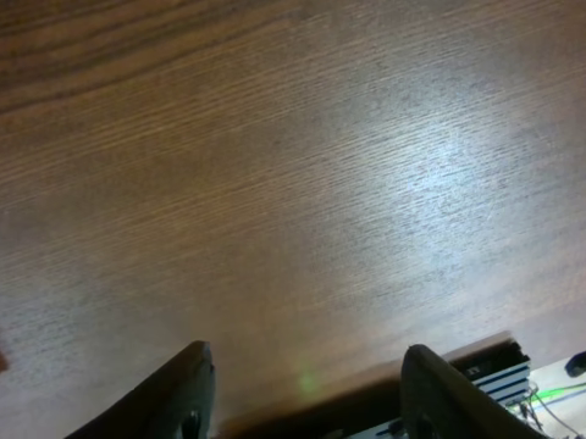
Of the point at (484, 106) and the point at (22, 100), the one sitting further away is the point at (484, 106).
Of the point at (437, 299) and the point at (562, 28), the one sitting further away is the point at (437, 299).
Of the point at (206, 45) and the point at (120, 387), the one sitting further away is the point at (120, 387).
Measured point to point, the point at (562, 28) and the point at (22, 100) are 275 millimeters apart.
